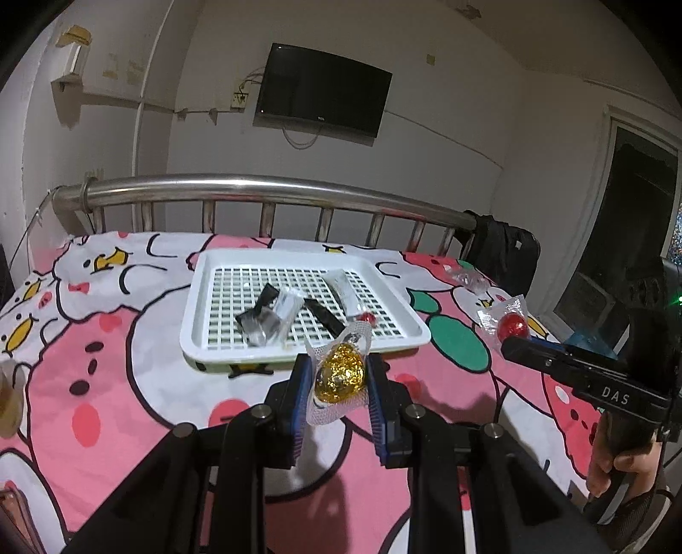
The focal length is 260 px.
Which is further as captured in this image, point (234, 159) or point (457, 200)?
point (457, 200)

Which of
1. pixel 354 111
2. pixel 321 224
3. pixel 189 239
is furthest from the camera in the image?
pixel 354 111

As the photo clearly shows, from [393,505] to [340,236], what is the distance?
169.8cm

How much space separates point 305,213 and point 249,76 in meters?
0.951

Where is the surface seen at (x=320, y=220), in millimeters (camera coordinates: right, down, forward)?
(-40, -174, 609)

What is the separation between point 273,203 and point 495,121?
2.232 metres

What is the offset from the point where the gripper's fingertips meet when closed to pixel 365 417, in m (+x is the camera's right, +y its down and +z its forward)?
(0.030, 0.094, 0.122)

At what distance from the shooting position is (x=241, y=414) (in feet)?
0.249

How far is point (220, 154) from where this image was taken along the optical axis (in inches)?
49.37

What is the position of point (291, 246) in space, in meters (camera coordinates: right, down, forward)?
(-0.100, -0.104, 0.566)

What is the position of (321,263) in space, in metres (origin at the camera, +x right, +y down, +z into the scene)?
(-0.030, -0.057, 0.491)

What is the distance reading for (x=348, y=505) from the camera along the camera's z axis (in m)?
0.167

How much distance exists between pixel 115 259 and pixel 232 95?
1249 mm

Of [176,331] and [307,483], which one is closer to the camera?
[307,483]

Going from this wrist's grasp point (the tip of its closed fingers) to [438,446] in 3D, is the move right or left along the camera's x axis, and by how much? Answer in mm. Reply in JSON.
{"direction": "right", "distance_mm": 29}

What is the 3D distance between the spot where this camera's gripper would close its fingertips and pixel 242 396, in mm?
161

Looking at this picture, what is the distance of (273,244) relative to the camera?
0.552 m

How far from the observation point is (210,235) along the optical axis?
498mm

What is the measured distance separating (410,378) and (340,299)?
16.5 centimetres

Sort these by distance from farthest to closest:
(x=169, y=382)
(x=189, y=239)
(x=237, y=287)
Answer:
(x=189, y=239) > (x=237, y=287) > (x=169, y=382)

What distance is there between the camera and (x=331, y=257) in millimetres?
497

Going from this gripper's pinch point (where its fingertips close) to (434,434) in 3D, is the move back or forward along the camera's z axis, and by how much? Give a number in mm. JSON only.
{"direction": "back", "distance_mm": 64}

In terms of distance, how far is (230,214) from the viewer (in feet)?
4.810

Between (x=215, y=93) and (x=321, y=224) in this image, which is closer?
(x=321, y=224)

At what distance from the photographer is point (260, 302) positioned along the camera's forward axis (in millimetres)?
336

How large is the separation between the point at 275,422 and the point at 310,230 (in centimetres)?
168.2

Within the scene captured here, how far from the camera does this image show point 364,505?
0.169 metres
